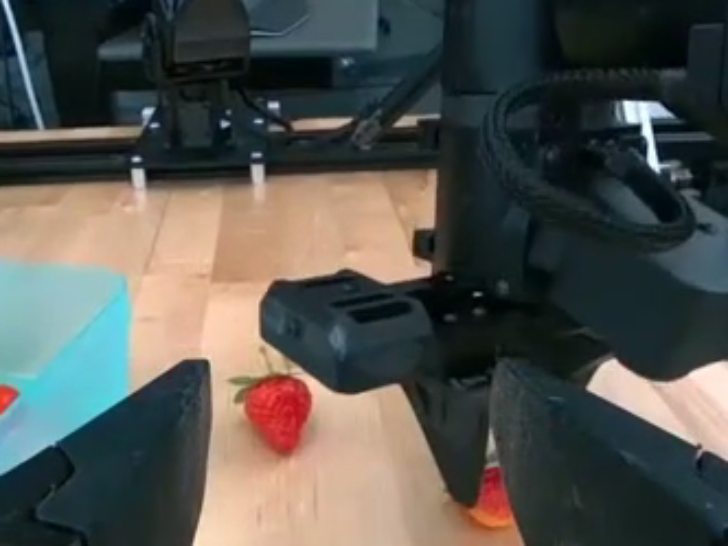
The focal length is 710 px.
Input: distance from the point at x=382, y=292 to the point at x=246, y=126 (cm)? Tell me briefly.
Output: Straight-line distance, the point at x=382, y=292 to the point at x=246, y=126: 48cm.
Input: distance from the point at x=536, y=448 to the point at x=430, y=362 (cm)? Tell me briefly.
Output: Straight-line distance, the point at x=536, y=448 to the point at x=430, y=362: 14cm.
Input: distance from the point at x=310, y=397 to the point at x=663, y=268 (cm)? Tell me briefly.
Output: Straight-line distance, the point at x=310, y=397 to the point at x=663, y=268: 19cm.
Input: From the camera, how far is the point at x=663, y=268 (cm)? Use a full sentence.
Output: The distance from the camera to the point at x=663, y=268 is 20cm.
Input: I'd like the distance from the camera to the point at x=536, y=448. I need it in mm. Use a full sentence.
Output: The point at x=536, y=448 appears at a camera distance of 91mm.
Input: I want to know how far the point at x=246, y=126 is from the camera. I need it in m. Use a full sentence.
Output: The distance from the camera to the point at x=246, y=126 is 0.68m.
